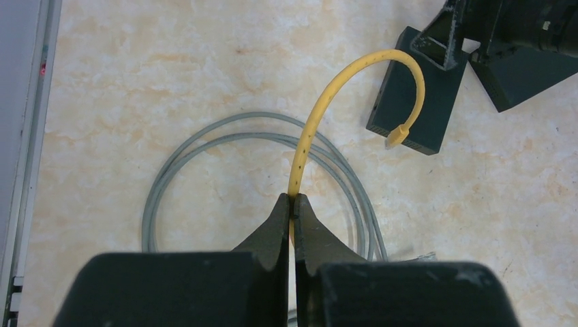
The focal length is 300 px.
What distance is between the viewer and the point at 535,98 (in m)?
0.450

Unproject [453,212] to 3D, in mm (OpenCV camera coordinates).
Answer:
(225, 69, 411)

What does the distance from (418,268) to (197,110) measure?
397 mm

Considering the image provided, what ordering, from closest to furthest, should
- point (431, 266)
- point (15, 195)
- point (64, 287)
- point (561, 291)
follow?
1. point (431, 266)
2. point (64, 287)
3. point (15, 195)
4. point (561, 291)

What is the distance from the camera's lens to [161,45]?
0.401m

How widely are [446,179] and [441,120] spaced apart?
3.30 inches

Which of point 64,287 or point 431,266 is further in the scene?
point 64,287

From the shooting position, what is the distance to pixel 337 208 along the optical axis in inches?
15.55

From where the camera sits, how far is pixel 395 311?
0.030 meters

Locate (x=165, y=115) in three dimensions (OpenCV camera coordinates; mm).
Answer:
(-170, -64, 388)

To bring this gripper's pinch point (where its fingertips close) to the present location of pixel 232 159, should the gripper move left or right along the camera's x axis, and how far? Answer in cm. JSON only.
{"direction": "left", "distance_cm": 8.1}

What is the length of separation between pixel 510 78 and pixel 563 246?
0.836ft

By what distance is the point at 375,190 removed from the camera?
40.4 centimetres

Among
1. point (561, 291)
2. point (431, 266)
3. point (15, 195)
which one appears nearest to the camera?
point (431, 266)

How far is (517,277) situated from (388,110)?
297 mm

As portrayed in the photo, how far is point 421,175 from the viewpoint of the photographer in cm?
41.4

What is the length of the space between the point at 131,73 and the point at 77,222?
202 millimetres

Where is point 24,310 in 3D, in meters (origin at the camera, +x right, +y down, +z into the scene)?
(-0.314, 0.171, 0.341)

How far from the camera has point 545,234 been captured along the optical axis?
0.421 metres

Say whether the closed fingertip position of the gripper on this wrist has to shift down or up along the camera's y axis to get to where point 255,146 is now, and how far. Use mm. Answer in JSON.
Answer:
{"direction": "up", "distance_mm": 42}

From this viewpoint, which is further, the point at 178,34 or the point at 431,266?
the point at 178,34

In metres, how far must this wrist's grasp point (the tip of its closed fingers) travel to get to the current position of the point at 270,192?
0.242

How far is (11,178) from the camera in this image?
0.382 metres

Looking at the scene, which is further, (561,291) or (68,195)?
(561,291)

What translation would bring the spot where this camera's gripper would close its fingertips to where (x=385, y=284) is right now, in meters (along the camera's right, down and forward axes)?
(0.010, -0.006, -0.118)

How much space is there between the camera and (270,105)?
0.405m

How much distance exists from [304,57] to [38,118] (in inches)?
14.64
